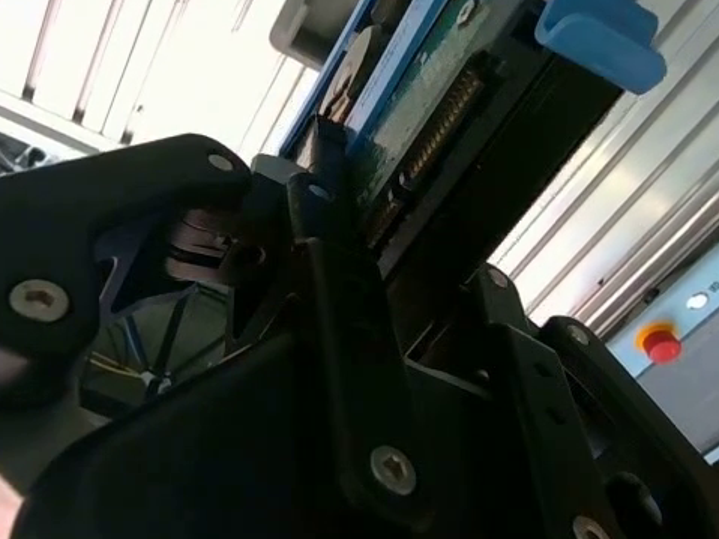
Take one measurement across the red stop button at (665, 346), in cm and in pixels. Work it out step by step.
Actual span ≈ 3.1 cm
Edges: (643, 346), (680, 346)
Span in the image = 680 − 643 = 37 px
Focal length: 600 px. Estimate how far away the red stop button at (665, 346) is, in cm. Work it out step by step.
Distance from the camera = focal length × actual span / span in the image = 600 × 3.1 / 37 = 50.3 cm
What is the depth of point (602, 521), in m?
0.073
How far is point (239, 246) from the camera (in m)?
0.111
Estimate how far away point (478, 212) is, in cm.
10.8
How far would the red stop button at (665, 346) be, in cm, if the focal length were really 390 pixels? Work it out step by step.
Distance from the camera = focal length × actual span / span in the image = 390 × 3.1 / 37 = 32.7 cm
